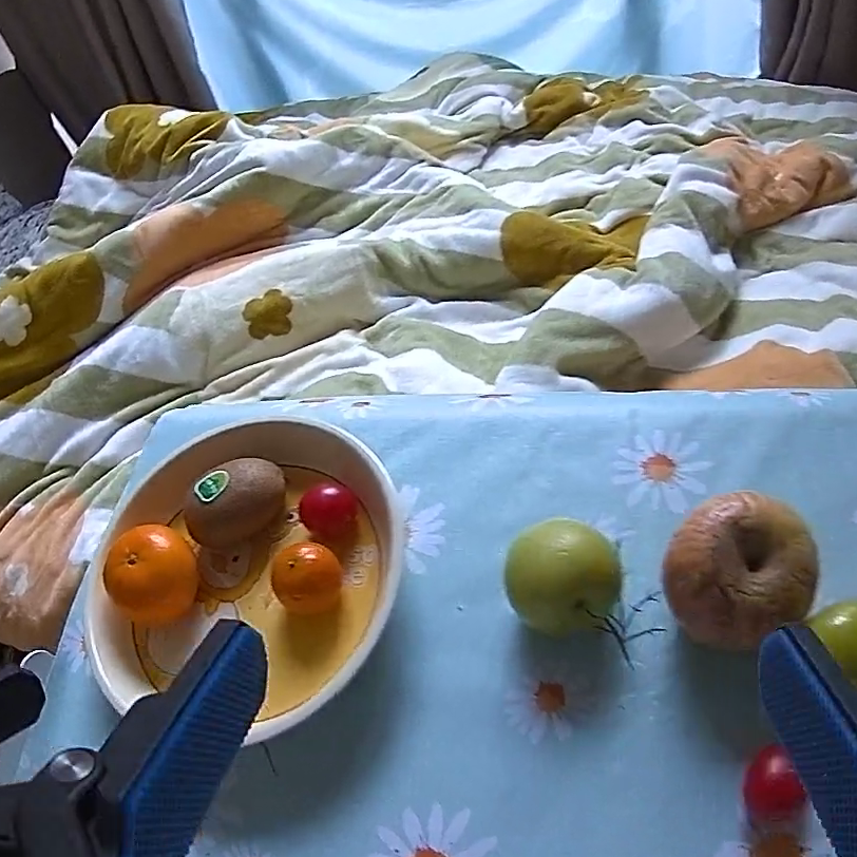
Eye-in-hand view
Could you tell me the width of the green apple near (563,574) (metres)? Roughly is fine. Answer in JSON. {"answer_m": 0.05}
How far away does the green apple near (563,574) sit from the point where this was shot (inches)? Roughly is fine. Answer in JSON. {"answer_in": 11}
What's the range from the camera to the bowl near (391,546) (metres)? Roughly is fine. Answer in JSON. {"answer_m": 0.31}
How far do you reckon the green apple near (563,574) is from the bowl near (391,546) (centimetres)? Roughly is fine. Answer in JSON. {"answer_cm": 9}
